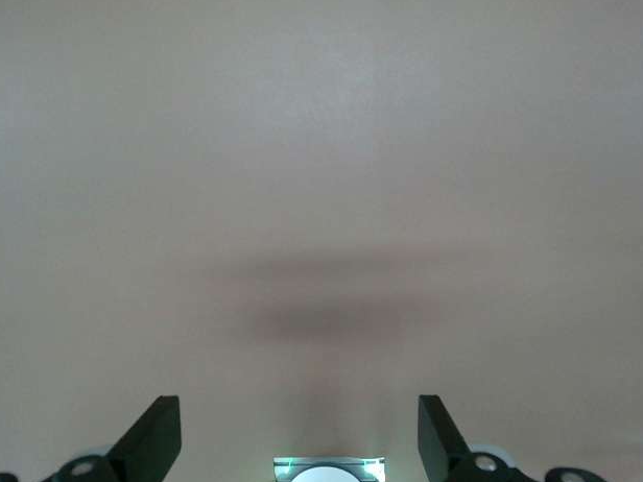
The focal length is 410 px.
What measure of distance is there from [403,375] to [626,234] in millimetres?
391

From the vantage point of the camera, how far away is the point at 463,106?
1.818ft

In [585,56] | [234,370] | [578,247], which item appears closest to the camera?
[585,56]

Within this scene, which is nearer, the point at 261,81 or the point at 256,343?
the point at 261,81

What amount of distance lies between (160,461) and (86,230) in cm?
58.3

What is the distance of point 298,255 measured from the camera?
2.007 ft

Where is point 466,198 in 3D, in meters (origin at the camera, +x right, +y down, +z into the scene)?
(0.208, -0.061, 0.581)

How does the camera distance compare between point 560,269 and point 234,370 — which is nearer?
point 560,269

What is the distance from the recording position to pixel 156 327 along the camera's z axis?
64.9 centimetres

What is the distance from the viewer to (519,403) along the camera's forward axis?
646 mm

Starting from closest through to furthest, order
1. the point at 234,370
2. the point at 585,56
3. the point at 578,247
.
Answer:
1. the point at 585,56
2. the point at 578,247
3. the point at 234,370

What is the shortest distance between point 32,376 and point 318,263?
0.527 metres

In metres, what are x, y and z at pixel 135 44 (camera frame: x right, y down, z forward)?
(-0.256, -0.270, 0.558)

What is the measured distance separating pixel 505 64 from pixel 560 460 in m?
0.640

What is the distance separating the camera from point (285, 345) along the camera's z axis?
64.6cm

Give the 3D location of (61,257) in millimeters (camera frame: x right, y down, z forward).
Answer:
(-408, 25, 632)

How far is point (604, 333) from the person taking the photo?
0.613 metres

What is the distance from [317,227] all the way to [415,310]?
0.198 metres

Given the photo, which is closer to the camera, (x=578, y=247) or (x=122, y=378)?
(x=578, y=247)

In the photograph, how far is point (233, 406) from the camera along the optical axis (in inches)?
26.56

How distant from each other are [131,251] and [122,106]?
0.699ft

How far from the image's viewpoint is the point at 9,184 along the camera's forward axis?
0.610m

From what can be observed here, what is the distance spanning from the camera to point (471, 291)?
610 mm
